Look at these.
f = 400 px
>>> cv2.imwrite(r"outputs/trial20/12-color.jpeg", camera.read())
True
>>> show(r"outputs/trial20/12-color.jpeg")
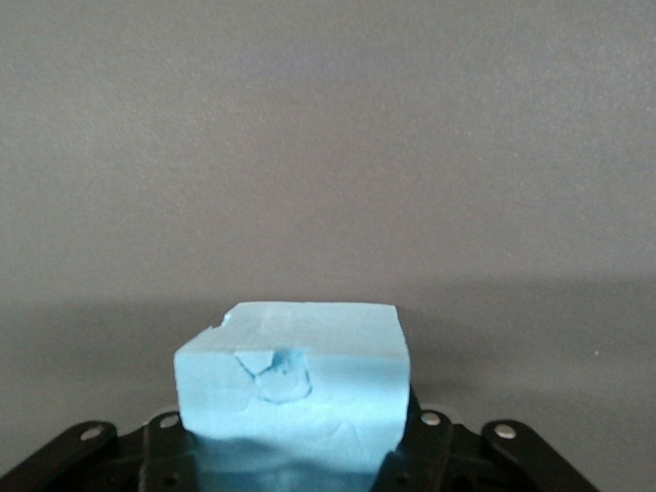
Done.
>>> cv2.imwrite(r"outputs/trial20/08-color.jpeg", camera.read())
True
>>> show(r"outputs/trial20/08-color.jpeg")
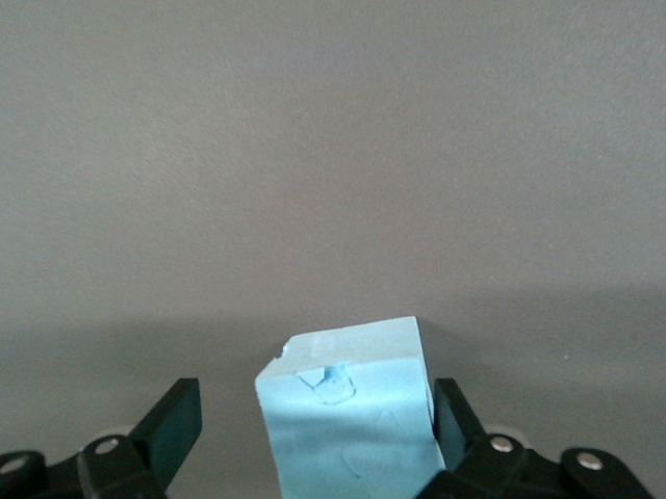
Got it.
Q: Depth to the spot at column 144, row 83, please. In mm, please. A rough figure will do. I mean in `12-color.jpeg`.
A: 158mm
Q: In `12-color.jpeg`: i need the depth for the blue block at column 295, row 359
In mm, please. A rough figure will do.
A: 103mm
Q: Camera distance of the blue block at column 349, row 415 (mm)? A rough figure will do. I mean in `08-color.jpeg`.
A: 140mm
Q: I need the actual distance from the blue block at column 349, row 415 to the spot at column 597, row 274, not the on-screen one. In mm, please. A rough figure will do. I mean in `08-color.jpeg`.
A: 130mm
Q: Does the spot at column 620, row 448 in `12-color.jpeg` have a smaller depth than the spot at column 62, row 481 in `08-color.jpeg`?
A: no
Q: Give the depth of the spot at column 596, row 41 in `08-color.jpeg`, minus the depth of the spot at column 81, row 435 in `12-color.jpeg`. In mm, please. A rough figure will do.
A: 67mm
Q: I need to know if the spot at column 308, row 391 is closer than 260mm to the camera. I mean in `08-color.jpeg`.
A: yes
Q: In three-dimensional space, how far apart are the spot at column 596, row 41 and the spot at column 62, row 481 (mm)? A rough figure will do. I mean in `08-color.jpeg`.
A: 247mm
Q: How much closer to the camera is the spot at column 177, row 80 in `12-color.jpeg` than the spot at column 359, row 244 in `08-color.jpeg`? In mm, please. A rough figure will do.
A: 36mm
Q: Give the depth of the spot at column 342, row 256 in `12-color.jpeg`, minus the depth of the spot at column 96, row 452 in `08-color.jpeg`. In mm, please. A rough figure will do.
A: 53mm
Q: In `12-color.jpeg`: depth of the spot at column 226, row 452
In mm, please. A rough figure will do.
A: 106mm
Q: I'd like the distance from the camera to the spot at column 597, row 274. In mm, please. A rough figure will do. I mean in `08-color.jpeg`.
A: 181mm
